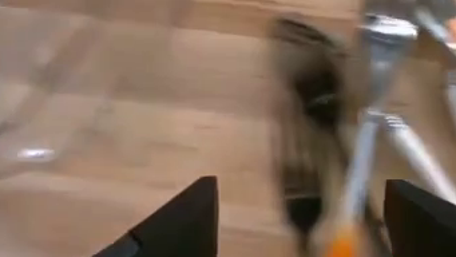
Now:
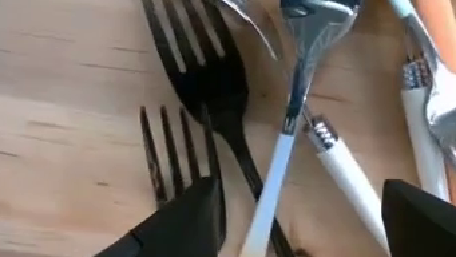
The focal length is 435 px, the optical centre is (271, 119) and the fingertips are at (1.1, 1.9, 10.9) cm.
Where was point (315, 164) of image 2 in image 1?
[391, 150]
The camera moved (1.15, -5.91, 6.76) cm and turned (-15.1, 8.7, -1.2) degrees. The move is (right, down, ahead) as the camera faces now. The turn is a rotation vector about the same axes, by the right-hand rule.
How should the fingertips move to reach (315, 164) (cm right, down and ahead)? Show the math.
Same point in image 1: (391, 150)
Lens distortion: small
Corrected for the turn = (391, 150) rotated by (15.1, -8.7, 1.2) degrees = (324, 37)
Shift in y = 37 - 164 = -127 px
Pixels from centre = 37 - 119 = -82 px
Depth = (focal length * move down - pixels from centre * move ahead) / shift = (435 * (-5.91) - (-82) * 6.76) / (-127) = (-2570.85 - (-554.32)) / (-127) = -2016.53 / (-127) = 15.9 cm
Right of the camera = (x - centre x) * depth / focal length = (315 - 271) * 15.9 / 435 = 1.6 cm
Down from the camera = (y - centre y) * depth / focal length = (164 - 119) * 15.9 / 435 = 1.6 cm
From the fingertips = (right, down, depth) - fingertips = (1.6, 1.6, 15.9) - (1.1, 1.9, 10.9) = (0.5, -0.3, 5.0) cm
Would closing now pinch that exact spot? no
